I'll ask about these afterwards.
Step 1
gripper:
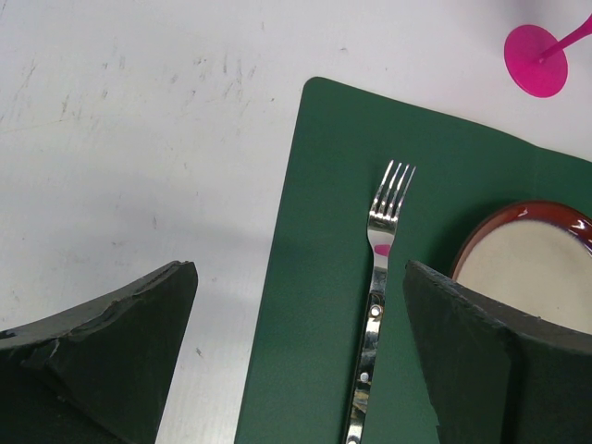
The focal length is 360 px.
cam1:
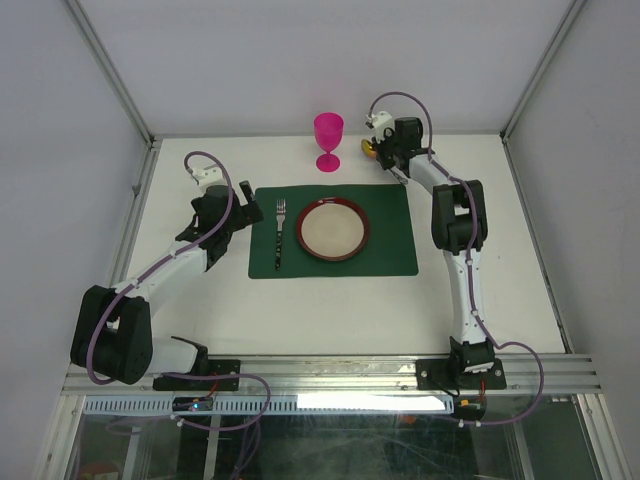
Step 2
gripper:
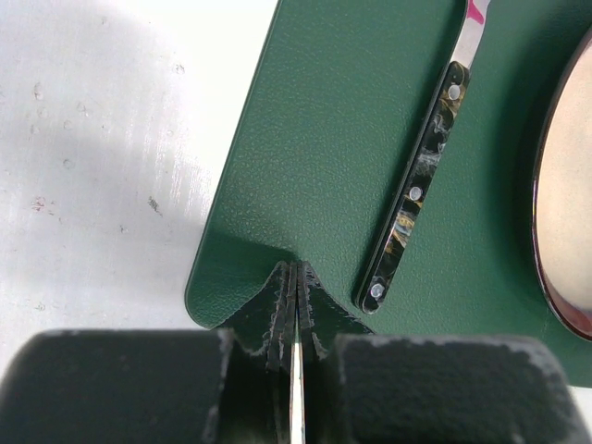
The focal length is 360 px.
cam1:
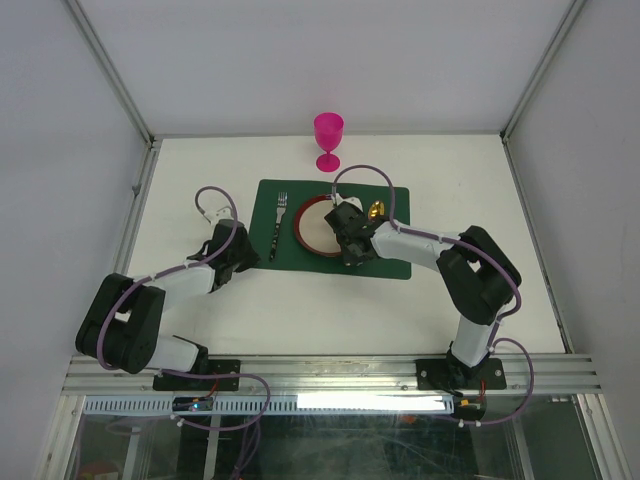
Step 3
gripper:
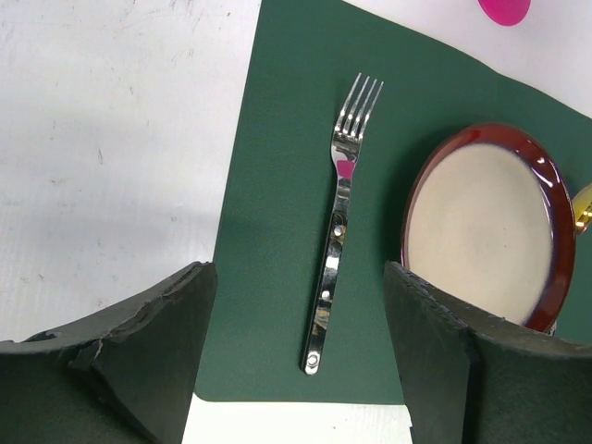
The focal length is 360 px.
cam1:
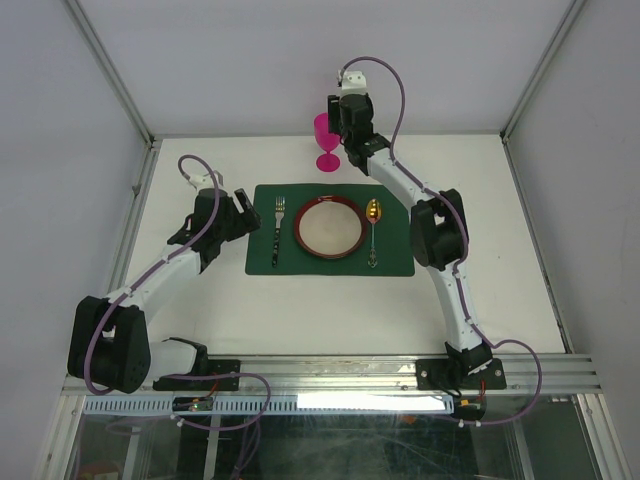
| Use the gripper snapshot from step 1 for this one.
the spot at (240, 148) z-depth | 26.3 cm |
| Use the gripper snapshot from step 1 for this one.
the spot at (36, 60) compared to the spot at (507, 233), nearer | The spot at (36, 60) |
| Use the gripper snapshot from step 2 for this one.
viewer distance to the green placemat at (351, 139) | 15.3 cm |
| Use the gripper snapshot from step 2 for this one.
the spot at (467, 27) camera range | 15.7 cm |
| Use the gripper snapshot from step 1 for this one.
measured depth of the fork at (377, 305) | 26.1 cm |
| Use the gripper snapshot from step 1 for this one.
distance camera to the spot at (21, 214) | 22.3 cm |
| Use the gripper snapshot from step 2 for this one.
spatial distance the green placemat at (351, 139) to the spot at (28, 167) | 11.6 cm |
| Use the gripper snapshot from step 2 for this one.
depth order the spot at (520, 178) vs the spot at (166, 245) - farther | The spot at (520, 178) |
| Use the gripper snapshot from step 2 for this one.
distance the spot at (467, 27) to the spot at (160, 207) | 15.0 cm |
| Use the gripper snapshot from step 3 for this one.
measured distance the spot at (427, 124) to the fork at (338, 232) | 12.6 cm |
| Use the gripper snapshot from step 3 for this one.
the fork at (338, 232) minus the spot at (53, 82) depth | 5.4 cm |
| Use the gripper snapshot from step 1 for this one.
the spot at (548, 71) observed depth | 34.8 cm |
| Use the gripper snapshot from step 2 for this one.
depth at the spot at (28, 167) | 11.2 cm |
